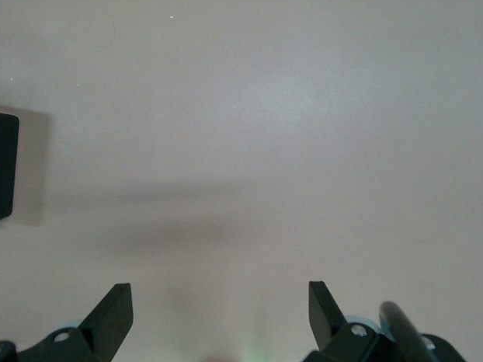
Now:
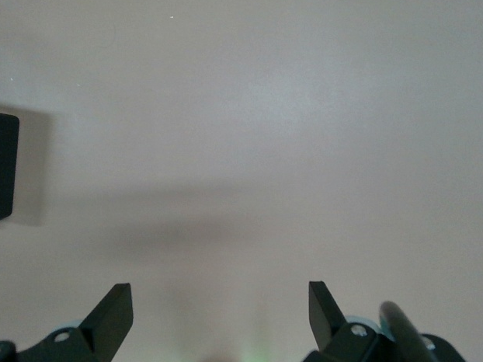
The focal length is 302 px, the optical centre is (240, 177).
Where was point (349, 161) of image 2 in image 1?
[350, 160]
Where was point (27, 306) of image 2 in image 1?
[27, 306]
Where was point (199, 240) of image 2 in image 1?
[199, 240]
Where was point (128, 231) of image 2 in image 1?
[128, 231]
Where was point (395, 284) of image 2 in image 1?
[396, 284]
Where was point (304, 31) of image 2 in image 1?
[304, 30]
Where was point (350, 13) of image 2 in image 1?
[350, 12]
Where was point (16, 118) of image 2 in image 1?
[16, 118]
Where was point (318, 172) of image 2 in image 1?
[319, 172]
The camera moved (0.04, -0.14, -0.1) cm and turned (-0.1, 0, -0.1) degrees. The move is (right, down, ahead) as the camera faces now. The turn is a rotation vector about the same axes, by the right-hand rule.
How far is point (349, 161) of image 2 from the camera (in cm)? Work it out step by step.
In image 1: (350, 160)
Lens distortion: small
Corrected for the turn = (350, 160) rotated by (0.1, 0, 0.1) degrees = (350, 160)
Shift in x = 350 - 349 = 1 px, too small to triangulate
Depth by eye ≈ 64.5 cm
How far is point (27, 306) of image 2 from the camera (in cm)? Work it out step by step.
In image 1: (27, 306)
Lens distortion: small
Corrected for the turn = (27, 306) rotated by (0.1, 0, 0.1) degrees = (27, 305)
Shift in y = 305 - 306 = -1 px, too small to triangulate
Depth by eye ≈ 70.5 cm
